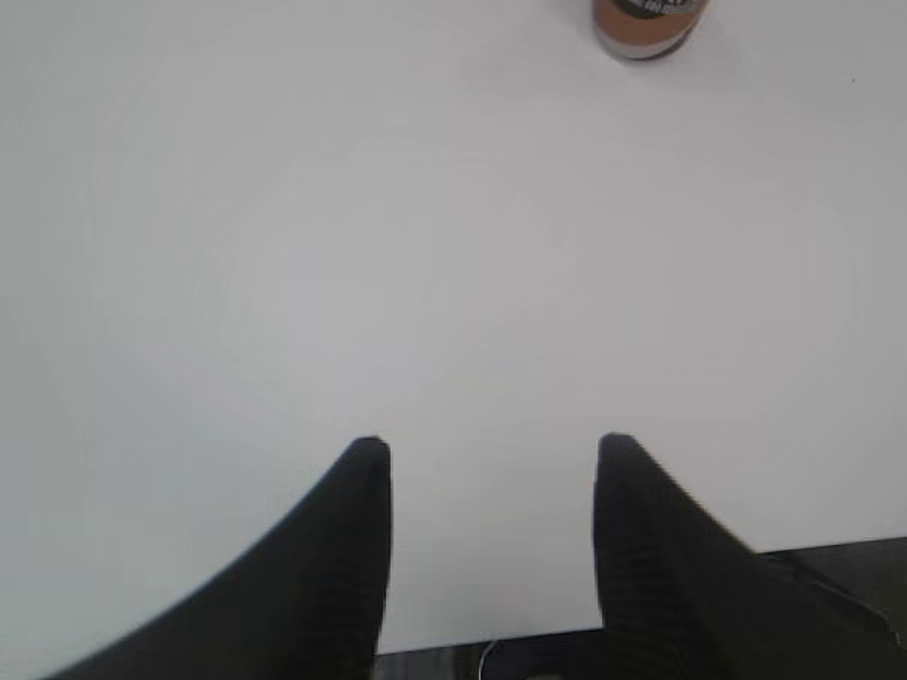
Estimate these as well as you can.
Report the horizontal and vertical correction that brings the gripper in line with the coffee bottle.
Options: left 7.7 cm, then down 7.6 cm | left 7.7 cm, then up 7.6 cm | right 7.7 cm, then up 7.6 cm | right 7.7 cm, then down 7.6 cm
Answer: right 7.7 cm, then up 7.6 cm
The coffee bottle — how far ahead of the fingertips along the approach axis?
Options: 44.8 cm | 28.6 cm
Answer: 28.6 cm
